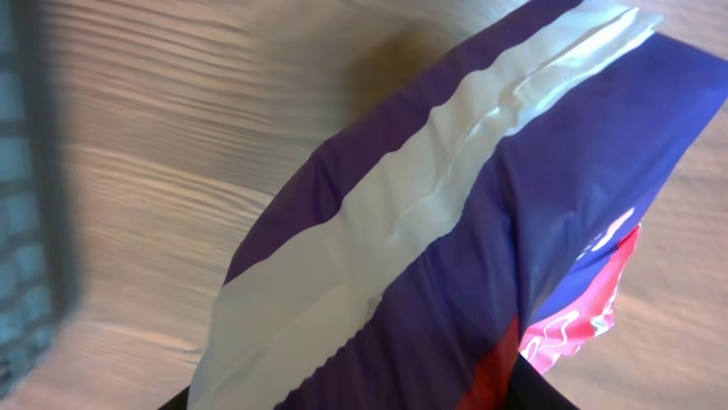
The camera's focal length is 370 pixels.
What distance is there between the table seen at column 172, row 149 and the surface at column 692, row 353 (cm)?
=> 38.0 cm.
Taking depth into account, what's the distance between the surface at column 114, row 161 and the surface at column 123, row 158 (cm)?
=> 0.8 cm.
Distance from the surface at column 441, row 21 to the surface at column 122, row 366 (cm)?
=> 40.3 cm.
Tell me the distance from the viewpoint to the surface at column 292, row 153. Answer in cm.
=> 23.7 cm.
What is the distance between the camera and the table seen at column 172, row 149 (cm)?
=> 24.9 cm.
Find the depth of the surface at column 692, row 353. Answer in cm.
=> 24.9 cm.
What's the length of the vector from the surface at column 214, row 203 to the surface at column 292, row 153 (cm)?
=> 7.2 cm.
